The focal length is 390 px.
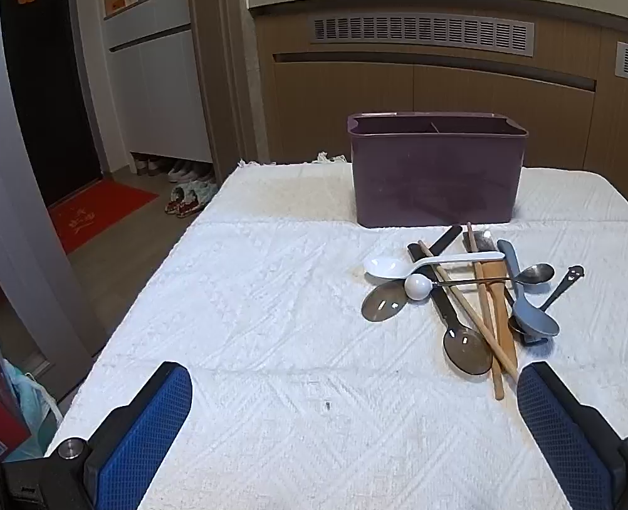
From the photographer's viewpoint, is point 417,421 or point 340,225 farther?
point 340,225

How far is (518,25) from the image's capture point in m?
0.646

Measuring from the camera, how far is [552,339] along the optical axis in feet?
0.846

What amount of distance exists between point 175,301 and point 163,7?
1.644 meters

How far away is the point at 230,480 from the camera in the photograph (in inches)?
7.93

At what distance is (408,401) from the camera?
0.236 meters

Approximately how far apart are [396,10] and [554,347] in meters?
0.856

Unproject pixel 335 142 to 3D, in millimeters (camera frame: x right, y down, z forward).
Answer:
(60, -331, 1105)

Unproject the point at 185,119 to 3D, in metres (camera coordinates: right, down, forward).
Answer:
(-0.617, -0.631, 1.681)

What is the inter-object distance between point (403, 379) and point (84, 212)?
205.9 centimetres

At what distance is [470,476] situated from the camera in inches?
7.27

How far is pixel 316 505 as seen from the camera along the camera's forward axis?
18.4 cm

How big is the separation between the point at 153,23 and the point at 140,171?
0.942 meters

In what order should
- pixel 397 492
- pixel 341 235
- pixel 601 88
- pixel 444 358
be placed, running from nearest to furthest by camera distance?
pixel 397 492 → pixel 444 358 → pixel 341 235 → pixel 601 88

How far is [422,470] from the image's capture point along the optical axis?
19.4 cm

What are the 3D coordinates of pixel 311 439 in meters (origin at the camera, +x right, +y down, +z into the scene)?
(-0.003, 0.115, 0.222)

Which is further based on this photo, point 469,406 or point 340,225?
point 340,225

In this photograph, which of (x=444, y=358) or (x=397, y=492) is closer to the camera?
(x=397, y=492)

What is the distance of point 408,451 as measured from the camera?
206 mm

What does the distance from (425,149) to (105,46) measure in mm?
2225

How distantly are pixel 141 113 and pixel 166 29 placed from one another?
0.558m

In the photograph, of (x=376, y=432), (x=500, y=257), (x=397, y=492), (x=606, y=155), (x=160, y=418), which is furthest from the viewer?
(x=606, y=155)

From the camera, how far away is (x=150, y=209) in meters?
1.717
